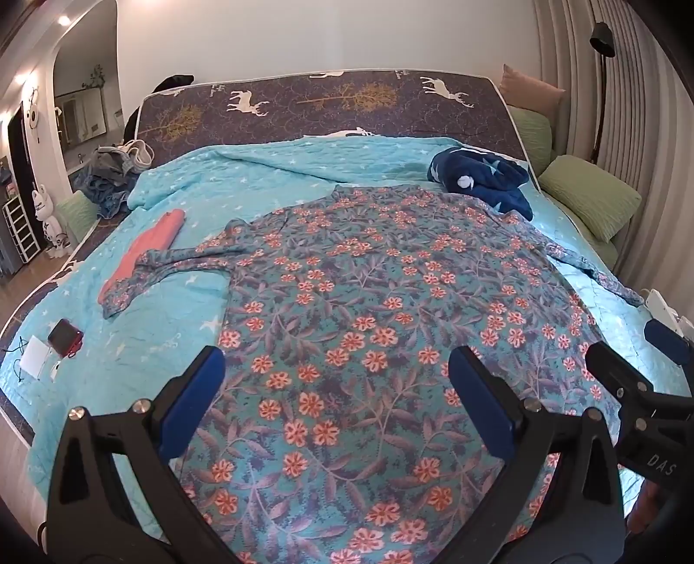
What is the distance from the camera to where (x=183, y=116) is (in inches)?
40.37

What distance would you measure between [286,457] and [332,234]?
298 millimetres

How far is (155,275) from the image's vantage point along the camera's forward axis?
368 millimetres

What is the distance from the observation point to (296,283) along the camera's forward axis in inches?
11.45

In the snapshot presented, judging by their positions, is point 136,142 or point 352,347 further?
point 136,142

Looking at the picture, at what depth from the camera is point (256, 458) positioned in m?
0.145

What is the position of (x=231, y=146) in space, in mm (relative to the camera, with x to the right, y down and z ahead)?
(-440, -538, 964)

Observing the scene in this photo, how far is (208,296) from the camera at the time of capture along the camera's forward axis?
29.4cm

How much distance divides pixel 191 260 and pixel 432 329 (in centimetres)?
33.8

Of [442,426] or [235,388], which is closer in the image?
[442,426]

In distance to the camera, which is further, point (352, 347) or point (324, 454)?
point (352, 347)

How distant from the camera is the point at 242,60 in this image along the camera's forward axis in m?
1.029

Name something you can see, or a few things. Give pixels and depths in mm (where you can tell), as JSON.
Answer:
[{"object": "crumpled navy garment", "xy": [482, 173], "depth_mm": 452}, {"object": "folded salmon cloth", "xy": [147, 247]}, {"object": "light blue quilt", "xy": [143, 342], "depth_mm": 242}]

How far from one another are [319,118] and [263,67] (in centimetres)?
54.0

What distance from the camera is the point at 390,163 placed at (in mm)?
831

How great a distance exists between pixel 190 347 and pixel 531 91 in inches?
64.82

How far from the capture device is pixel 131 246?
547mm

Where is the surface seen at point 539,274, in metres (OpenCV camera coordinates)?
(0.270, 0.000, 0.278)
